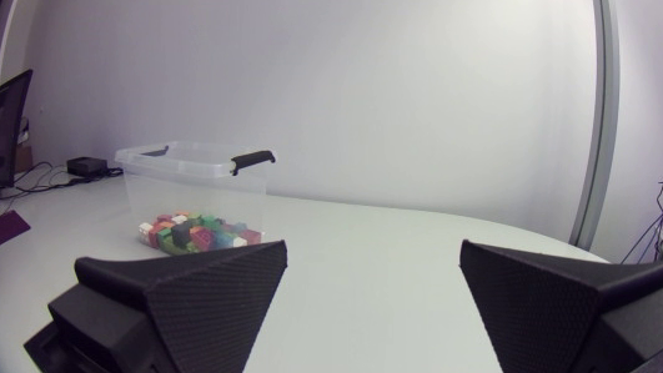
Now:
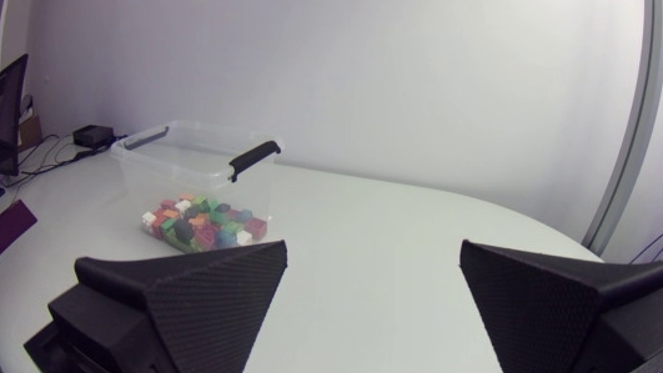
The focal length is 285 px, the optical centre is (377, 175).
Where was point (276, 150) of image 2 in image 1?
[271, 159]
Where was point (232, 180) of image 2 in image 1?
[234, 173]
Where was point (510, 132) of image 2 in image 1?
[485, 149]
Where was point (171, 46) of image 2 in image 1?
[167, 82]
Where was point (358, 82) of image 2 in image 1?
[342, 113]
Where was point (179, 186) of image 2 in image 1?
[182, 182]
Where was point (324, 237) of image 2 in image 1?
[316, 247]
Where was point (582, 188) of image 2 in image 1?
[562, 196]
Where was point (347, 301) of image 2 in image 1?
[342, 295]
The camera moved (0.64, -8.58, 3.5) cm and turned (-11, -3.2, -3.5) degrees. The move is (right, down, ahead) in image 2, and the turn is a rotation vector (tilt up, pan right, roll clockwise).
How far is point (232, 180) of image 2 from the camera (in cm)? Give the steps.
In image 1: (234, 173)
Lens distortion: too large to triangulate
Estimated depth ≈ 31.3 cm
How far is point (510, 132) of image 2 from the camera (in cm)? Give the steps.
In image 1: (485, 149)
Lens distortion: too large to triangulate
Estimated depth ≈ 70.9 cm
